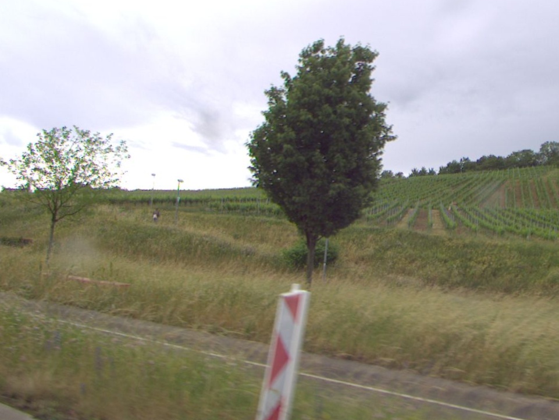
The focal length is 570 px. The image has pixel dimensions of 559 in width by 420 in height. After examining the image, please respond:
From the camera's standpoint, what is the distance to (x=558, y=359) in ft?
29.1

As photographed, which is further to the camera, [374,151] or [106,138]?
[106,138]

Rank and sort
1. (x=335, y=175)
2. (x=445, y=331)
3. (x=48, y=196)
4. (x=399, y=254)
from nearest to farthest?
(x=445, y=331), (x=335, y=175), (x=48, y=196), (x=399, y=254)

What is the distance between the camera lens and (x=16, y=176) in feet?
77.1

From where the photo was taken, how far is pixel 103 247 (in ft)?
130

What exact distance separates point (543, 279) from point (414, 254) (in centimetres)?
916

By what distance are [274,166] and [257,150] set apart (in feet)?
3.36

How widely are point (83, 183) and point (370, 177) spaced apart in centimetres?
1318

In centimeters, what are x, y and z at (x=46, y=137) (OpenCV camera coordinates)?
(-835, -245, 2342)

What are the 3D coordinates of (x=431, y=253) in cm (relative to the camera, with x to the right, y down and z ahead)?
(1021, 268, 3744)

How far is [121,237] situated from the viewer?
41.0 metres

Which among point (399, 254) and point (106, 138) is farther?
point (399, 254)

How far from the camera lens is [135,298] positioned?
1488cm

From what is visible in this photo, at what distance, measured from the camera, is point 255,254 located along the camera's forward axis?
35.9m

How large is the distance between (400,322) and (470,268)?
24453mm

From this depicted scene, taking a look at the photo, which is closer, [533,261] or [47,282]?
[47,282]

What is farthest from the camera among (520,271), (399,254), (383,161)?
(399,254)

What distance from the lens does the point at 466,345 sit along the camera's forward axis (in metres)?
10.2

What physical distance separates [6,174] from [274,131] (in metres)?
12.5

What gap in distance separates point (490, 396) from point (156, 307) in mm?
8546

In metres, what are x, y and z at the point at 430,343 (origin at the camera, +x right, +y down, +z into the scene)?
(2.71, 2.32, 9.96)

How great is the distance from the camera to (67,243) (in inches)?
1615

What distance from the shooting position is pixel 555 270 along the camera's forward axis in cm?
3149
